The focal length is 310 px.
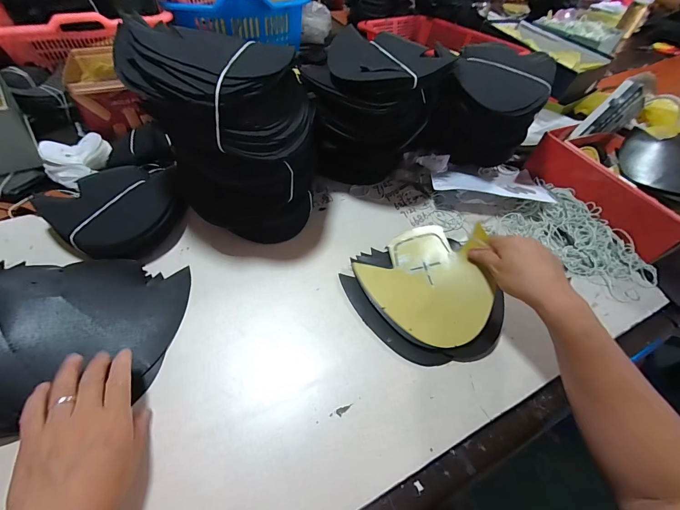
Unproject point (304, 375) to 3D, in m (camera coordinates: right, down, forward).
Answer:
(-0.044, 0.149, 0.379)

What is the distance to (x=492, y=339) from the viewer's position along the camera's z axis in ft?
1.336

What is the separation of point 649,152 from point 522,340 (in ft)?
1.447

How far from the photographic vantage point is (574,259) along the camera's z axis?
49.2 centimetres

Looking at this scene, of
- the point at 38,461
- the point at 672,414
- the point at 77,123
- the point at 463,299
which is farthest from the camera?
the point at 77,123

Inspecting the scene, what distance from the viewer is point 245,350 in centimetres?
39.5

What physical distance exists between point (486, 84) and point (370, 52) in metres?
0.196

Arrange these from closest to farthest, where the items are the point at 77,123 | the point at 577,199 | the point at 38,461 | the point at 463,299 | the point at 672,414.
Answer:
the point at 38,461
the point at 672,414
the point at 463,299
the point at 577,199
the point at 77,123

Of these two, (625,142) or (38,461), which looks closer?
(38,461)

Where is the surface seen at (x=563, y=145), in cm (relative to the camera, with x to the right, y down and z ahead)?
(39.9, -19.5, 54.9)

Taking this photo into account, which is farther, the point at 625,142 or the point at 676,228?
the point at 625,142

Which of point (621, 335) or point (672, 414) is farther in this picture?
point (621, 335)

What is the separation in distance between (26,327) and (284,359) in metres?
0.285

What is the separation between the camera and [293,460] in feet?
1.063

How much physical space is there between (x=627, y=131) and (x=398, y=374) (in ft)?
2.158

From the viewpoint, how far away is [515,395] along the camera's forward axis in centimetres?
36.9

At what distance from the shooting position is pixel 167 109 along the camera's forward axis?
35.6 centimetres

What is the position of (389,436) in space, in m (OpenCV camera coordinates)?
(0.056, 0.203, 0.345)

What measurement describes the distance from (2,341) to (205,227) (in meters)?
0.270

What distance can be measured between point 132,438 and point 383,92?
0.506 m

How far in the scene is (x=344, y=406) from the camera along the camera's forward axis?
35.9 centimetres

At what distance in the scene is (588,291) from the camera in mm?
470

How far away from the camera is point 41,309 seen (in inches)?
13.94
